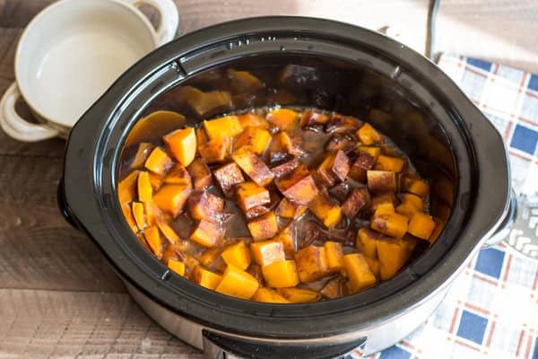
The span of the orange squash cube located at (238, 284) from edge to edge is 0.025 m.
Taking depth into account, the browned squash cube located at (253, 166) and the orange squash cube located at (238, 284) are 0.100 m apart.
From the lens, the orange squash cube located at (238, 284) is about 0.692 m away.
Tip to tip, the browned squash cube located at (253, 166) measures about 0.034 m.
